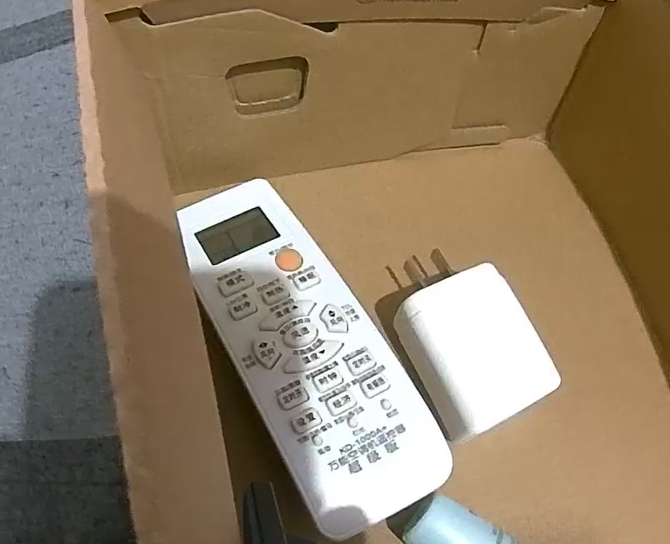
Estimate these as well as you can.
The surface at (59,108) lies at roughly 24 cm from the camera.
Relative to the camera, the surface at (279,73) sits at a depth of 18 cm.
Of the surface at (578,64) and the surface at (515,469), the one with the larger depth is the surface at (578,64).
